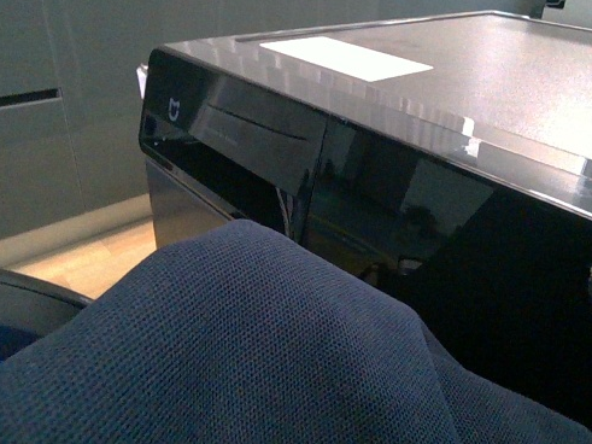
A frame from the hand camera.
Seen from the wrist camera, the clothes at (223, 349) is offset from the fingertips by 29 millimeters to the left.
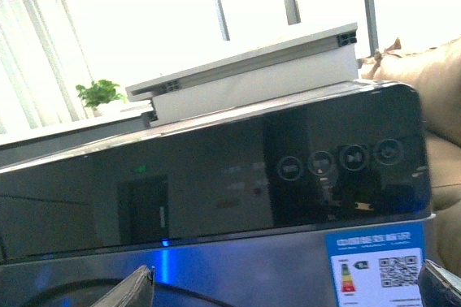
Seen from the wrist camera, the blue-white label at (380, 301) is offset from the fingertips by 93 millimeters to the right.
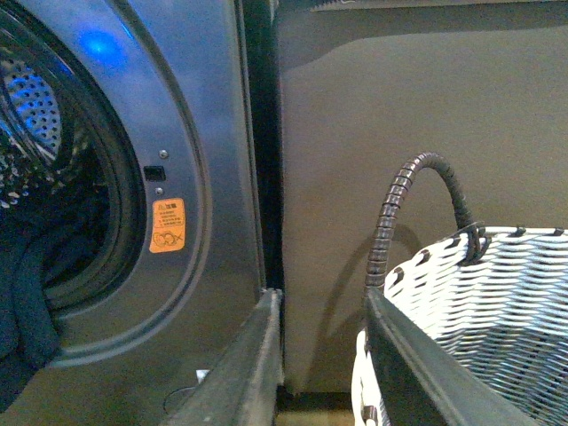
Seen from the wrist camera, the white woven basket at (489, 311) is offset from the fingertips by 197 millimeters to the right.
